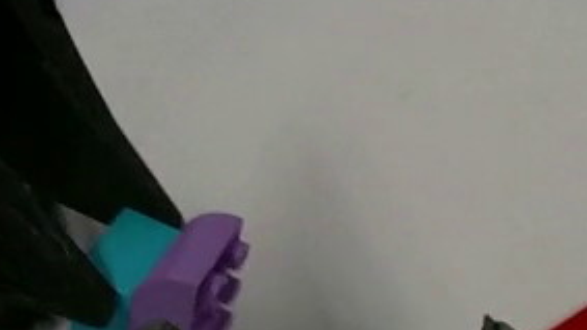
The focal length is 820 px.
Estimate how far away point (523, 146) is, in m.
0.38
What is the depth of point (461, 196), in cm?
39.4
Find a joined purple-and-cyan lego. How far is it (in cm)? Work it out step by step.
Position in the image: (191, 287)
Edges: (138, 288), (230, 311)
Span in pixels = √((230 - 138)² + (311 - 288)²) = 95 px
Actual span ≈ 2.8 cm
Depth = focal length × actual span / span in pixels = 820 × 2.8 / 95 = 24.2 cm
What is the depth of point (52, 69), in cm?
23.6
